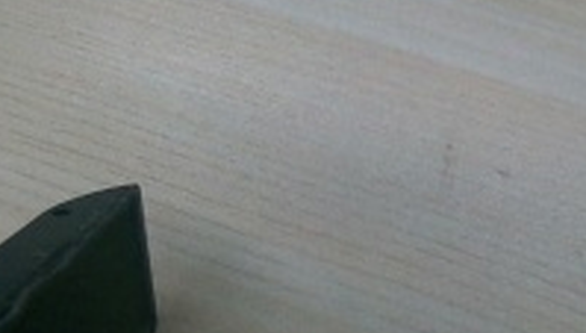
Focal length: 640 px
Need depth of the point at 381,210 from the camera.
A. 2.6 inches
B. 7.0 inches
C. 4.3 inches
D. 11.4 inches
C
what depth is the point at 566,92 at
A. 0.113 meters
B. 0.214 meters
A
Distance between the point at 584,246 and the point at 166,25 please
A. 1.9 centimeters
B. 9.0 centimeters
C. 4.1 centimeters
B
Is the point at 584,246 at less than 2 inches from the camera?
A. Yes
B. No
B
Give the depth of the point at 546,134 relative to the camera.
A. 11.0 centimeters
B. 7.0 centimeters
A
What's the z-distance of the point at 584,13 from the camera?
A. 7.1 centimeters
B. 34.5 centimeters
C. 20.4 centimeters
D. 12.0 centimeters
D
